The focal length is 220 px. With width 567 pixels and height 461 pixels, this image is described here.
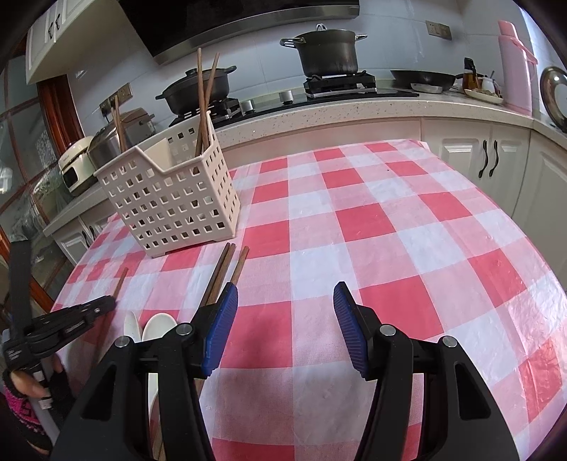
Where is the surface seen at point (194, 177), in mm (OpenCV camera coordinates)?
(-94, -59, 207)

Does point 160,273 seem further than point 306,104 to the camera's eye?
No

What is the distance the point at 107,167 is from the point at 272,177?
273 millimetres

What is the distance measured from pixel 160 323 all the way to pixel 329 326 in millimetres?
142

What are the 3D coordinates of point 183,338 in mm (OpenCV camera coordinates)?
(-38, 39, 69)

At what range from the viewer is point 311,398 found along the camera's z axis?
111 millimetres

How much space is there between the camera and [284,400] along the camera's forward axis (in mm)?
113

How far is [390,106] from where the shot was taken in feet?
1.21

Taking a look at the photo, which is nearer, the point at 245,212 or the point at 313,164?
the point at 245,212

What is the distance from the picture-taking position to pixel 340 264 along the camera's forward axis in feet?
0.64

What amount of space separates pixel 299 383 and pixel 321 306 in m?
0.06

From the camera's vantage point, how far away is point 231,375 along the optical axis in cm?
13.4

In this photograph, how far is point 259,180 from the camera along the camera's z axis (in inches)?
15.14

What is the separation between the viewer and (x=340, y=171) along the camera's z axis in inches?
13.45

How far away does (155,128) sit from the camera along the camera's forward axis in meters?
0.91

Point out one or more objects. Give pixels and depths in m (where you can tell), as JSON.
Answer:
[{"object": "loose chopsticks", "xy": [222, 272], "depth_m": 0.215}, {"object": "basket", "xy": [174, 199], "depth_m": 0.220}, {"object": "pink flask", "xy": [514, 67]}, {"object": "kitchen counter", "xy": [354, 110], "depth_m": 0.381}]

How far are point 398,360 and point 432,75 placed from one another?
100.4 centimetres

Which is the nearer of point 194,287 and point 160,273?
point 194,287
